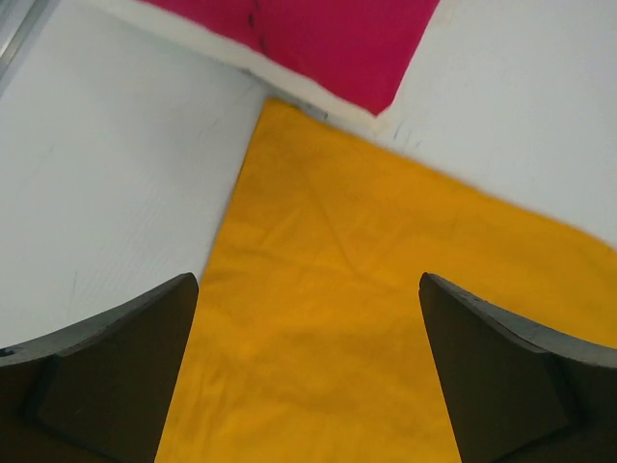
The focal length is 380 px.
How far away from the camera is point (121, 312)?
0.10 m

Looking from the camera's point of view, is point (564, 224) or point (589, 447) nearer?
point (589, 447)

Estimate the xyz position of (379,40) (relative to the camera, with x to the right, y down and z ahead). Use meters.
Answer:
(0.044, -0.126, 0.240)

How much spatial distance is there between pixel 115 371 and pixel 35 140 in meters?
0.28

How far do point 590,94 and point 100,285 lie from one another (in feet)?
1.47

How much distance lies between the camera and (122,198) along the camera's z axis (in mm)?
302

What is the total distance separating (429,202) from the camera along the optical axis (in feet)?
1.05

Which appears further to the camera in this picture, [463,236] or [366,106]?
[463,236]

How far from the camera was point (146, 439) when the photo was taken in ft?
0.34

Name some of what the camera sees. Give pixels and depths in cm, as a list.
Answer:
- pale strip [241,59]: 24.6 cm
- magenta t-shirt [318,40]: 23.6 cm

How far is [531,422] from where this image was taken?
74mm

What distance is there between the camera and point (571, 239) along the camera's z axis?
0.34 m

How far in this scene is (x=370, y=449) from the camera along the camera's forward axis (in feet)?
1.14

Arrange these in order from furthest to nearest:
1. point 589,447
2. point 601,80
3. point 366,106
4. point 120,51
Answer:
1. point 601,80
2. point 120,51
3. point 366,106
4. point 589,447

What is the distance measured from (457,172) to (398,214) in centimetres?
6.4

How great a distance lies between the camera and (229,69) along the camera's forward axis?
0.29 metres

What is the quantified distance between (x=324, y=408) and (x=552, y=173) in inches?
11.64

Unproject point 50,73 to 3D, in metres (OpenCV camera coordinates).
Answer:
(-0.195, -0.123, 0.281)
